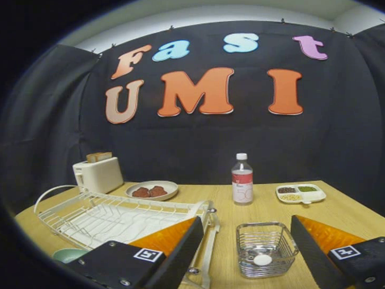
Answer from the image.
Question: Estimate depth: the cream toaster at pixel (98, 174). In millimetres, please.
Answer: 595 millimetres

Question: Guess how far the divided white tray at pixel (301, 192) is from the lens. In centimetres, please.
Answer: 46.5 centimetres

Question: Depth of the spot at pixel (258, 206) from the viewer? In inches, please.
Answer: 17.8 inches

